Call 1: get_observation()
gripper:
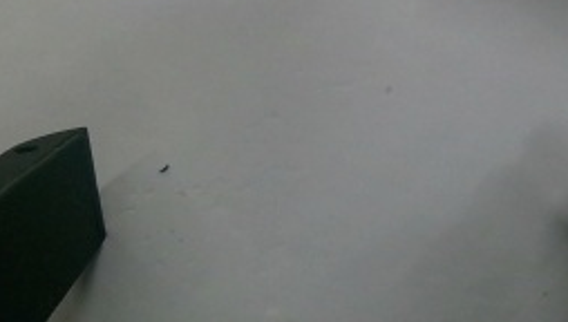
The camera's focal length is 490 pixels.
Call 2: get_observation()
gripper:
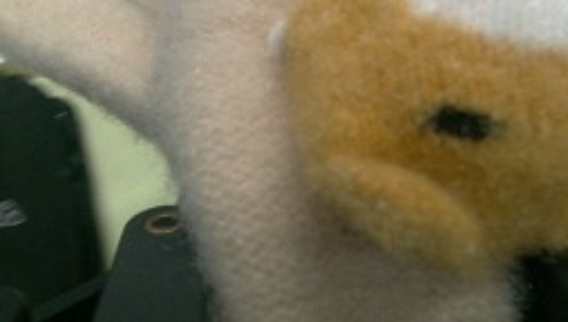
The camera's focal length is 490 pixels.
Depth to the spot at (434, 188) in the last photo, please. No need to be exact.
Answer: 6 cm
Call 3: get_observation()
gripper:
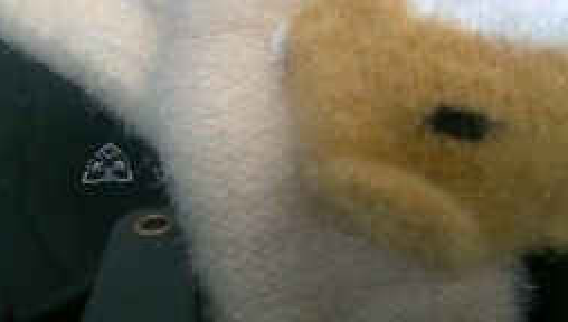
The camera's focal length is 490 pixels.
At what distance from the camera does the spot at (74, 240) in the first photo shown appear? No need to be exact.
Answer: 8 cm
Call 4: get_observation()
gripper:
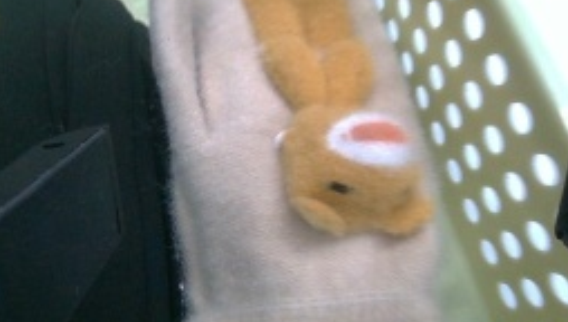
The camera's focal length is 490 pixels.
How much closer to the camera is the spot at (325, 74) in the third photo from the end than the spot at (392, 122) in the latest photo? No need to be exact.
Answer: 7 cm
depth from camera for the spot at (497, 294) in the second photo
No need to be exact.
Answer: 7 cm
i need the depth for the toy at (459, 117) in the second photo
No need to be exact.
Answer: 6 cm
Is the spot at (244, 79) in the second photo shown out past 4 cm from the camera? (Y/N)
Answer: Y
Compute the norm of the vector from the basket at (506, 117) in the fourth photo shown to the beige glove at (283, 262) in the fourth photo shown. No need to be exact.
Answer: 7 cm
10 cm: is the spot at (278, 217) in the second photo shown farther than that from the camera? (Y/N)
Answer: N
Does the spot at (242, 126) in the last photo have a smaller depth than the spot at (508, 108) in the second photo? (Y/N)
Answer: N
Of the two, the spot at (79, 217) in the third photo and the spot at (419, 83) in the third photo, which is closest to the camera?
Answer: the spot at (419, 83) in the third photo
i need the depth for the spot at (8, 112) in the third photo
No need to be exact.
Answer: 16 cm
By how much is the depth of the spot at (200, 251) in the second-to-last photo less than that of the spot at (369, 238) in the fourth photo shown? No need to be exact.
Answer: 7 cm
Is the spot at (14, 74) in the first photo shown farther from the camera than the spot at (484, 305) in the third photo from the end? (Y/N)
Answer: Y
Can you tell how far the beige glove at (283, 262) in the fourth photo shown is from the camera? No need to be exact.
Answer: 13 cm
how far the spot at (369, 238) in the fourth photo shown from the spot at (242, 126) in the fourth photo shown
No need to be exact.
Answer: 5 cm
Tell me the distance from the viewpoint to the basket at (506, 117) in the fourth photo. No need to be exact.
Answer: 13 cm
